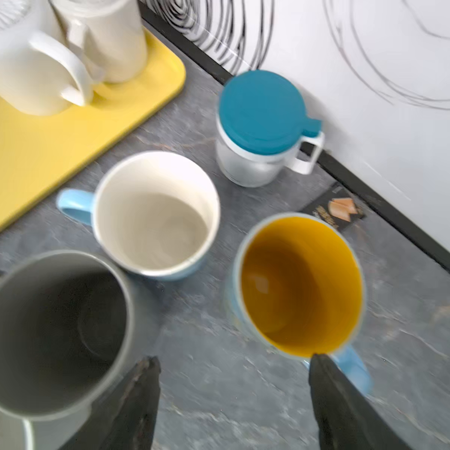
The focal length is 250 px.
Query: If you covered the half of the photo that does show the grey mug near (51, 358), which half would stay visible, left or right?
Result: right
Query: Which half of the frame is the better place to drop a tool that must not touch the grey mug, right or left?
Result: right
